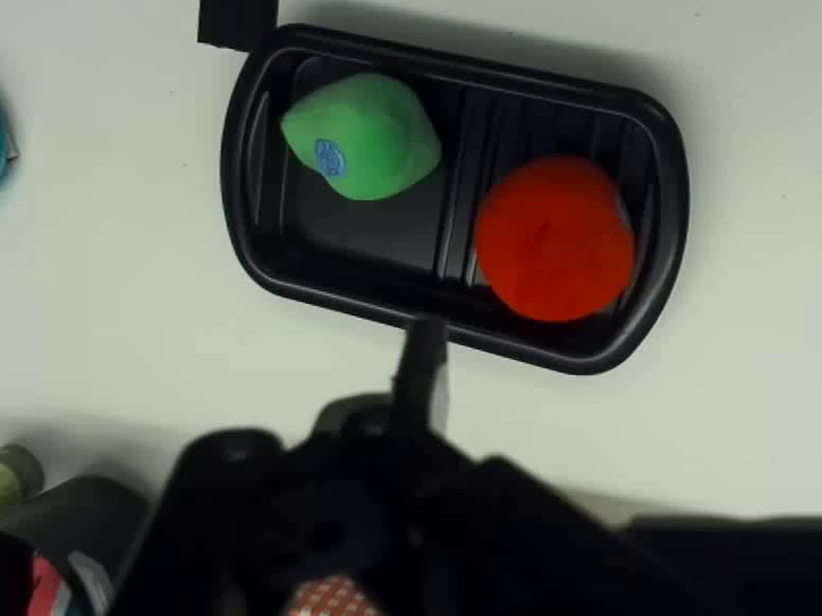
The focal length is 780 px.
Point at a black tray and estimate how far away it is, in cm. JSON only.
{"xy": [565, 359], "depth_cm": 41.5}
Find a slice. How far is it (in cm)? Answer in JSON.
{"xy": [41, 591], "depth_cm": 47.5}
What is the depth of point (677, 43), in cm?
38.7
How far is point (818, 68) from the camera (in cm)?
37.5
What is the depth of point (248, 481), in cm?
10.1
